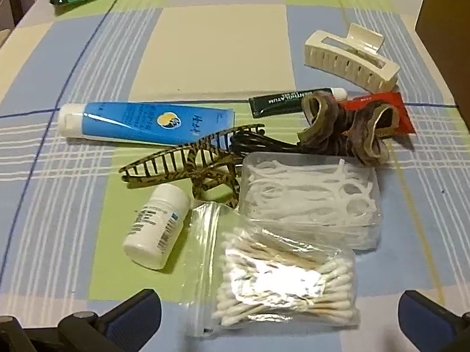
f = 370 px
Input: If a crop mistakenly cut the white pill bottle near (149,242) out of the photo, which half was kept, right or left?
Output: right
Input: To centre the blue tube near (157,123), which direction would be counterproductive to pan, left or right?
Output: right
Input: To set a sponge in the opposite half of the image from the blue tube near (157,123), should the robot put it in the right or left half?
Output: right
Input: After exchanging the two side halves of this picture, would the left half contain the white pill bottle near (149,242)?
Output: no
